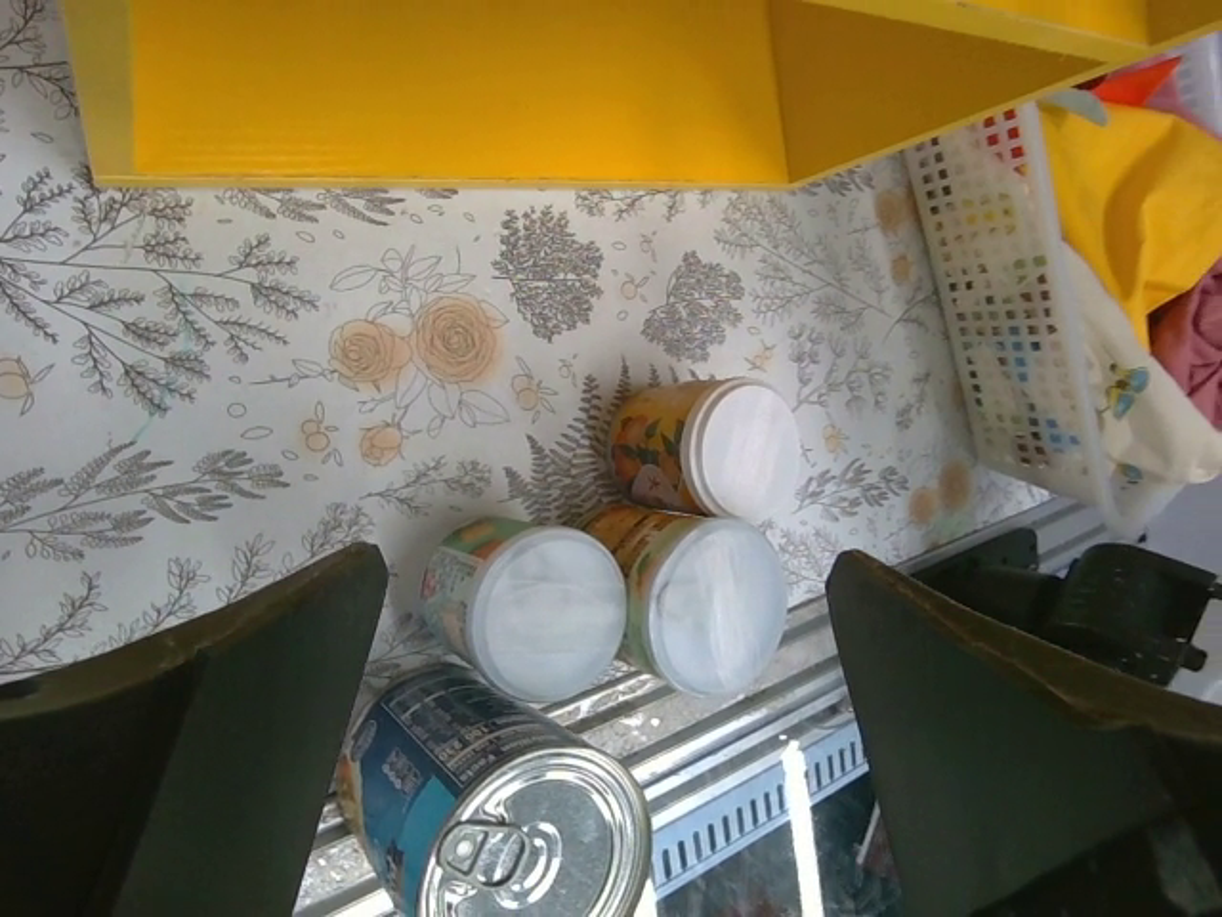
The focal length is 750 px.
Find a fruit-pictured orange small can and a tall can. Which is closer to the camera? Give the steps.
Fruit-pictured orange small can: pixel (711, 447), depth ≈ 32.0 cm
Tall can: pixel (478, 803), depth ≈ 23.0 cm
Compare the depths: 23.0 < 32.0
Answer: tall can
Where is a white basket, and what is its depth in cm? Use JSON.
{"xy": [982, 182], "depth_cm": 44.2}
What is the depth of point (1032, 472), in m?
0.51
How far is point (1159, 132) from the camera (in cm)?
45.6
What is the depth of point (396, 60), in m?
0.30
